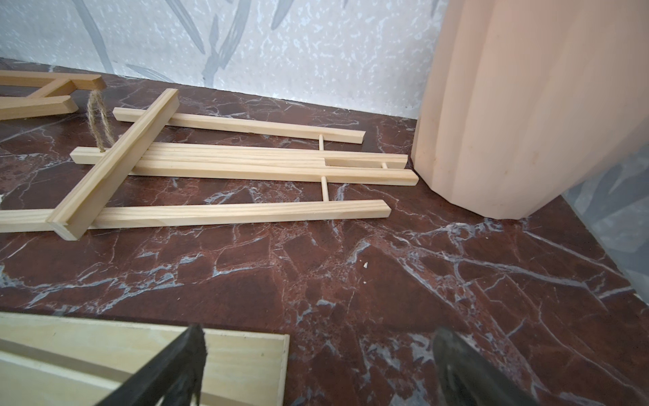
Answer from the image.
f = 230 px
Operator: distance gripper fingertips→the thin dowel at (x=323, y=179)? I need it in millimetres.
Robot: The gap is 182 mm.
